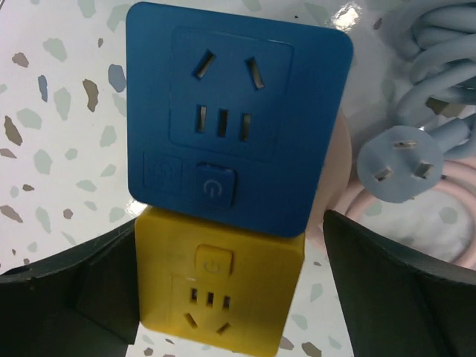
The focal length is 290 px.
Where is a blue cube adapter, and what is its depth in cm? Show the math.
Position in the image: (233, 94)
Edges: (212, 220), (242, 16)
Size in the image = √((242 − 212)² + (220 − 16)²) = 206 px
True size ≈ 5.7 cm
Depth = focal length × true size ÷ size in the image = 290 × 5.7 ÷ 206 = 8.0 cm
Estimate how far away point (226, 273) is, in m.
0.100
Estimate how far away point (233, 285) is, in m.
0.102
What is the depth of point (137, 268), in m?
0.108
